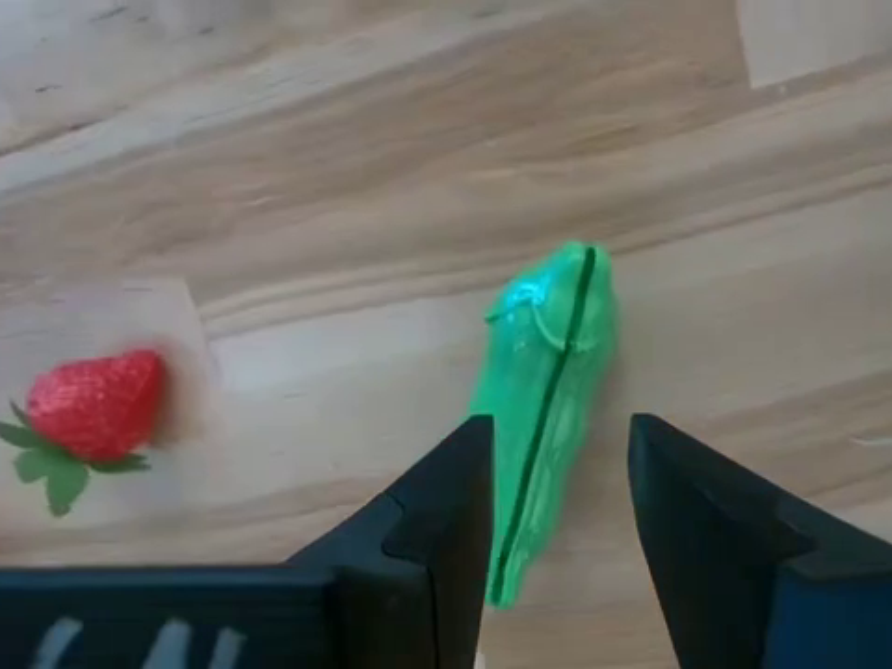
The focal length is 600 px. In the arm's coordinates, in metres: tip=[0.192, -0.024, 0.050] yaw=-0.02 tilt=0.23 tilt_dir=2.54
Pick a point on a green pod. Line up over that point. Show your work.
Green pod: pixel (547, 409)
Spot straight below the gripper: (588, 373)
Gap right in the picture ≈ -0.010 m
Gap up in the picture ≈ -0.009 m
Picture right, in the arm's axes = (cos(yaw), sin(yaw)) = (cos(-0.02), sin(-0.02)) = (1.000, -0.020)
Picture up, in the arm's axes = (-sin(yaw), cos(yaw)) = (0.020, 1.000)
Move = gap right · picture right + gap up · picture up = -0.010 · (1.000, -0.020) + (-0.009) · (0.020, 1.000) = (-0.010, -0.009) m
New position = tip + move = (0.192, -0.024) + (-0.010, -0.009) = (0.182, -0.033) m
Length of the move = √((-0.010)² + (-0.009)²) = 0.013 m
Lined up before the move (within 0.02 m)? 0.013 < 0.02, so yes
